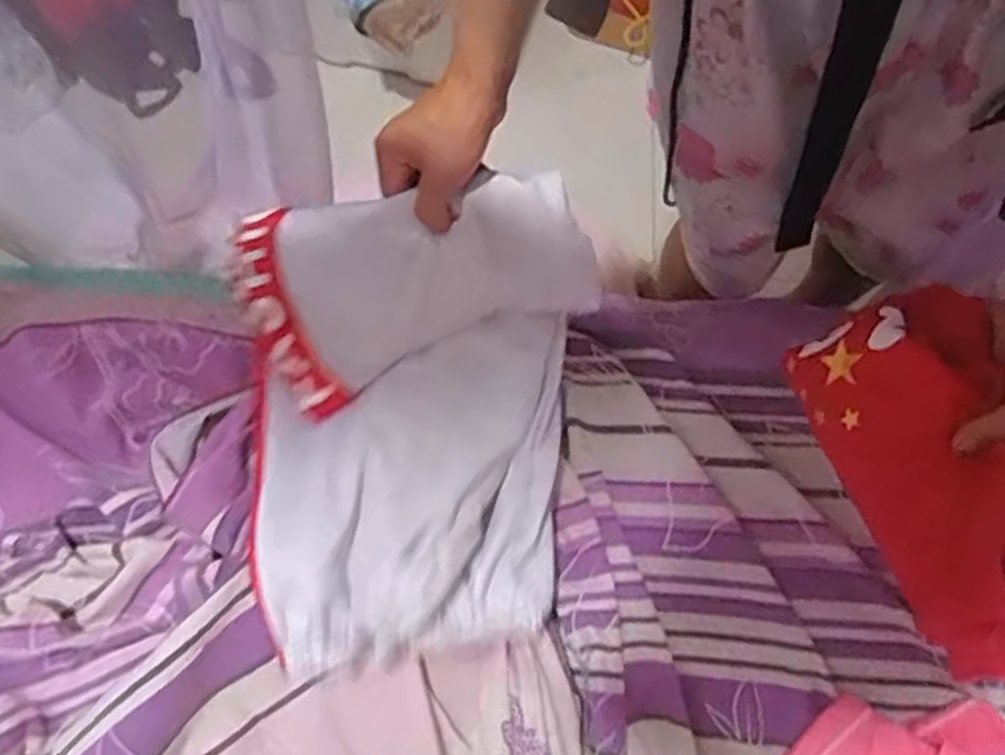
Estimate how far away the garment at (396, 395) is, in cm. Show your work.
Endpoints: (411, 193), (411, 650)
True size ≈ 31.7 cm
Size in the image = 650 − 193 = 457 px
Focal length ≈ 800 px
Distance = focal length × true size ÷ size in the image = 800 × 31.7 ÷ 457 = 55.5 cm
